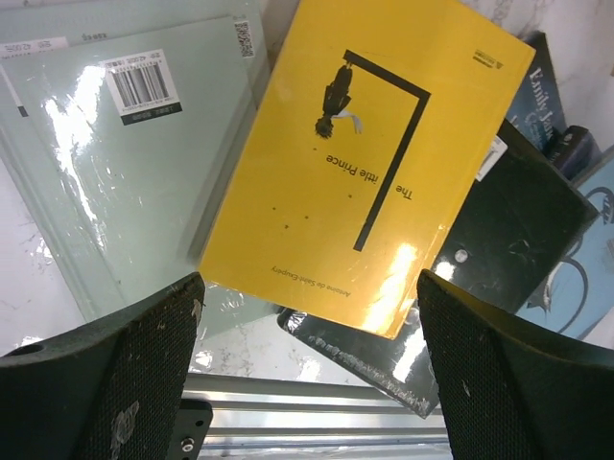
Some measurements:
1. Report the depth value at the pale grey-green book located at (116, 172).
Maybe 21.4 cm.
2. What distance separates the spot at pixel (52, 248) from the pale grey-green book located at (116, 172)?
roughly 6.0 cm
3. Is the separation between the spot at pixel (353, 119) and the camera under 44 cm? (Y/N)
Y
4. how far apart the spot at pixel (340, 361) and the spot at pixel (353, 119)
About 17.8 cm, straight-line.
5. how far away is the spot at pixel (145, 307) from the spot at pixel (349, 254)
Roughly 16.0 cm.
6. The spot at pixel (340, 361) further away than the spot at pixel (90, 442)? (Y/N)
Y
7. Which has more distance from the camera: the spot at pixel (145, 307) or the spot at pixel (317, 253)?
Looks like the spot at pixel (317, 253).
